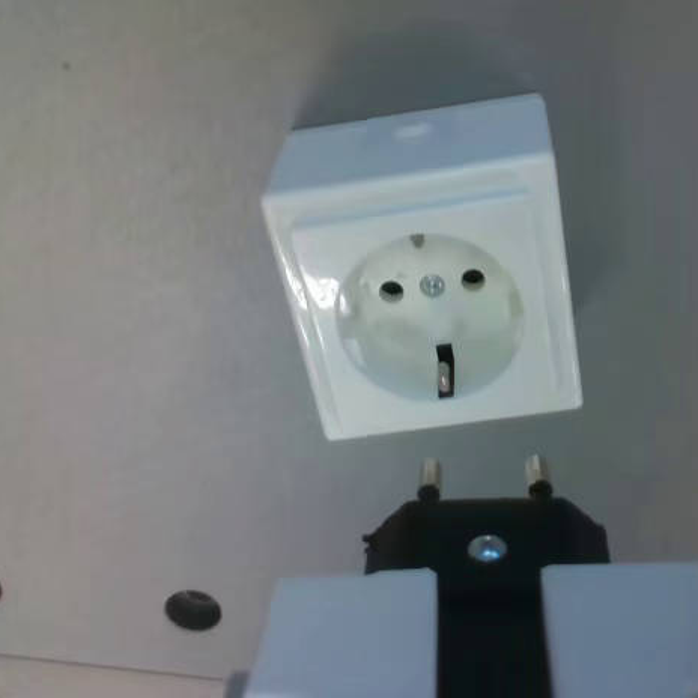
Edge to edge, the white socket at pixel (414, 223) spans 5.8 centimetres.
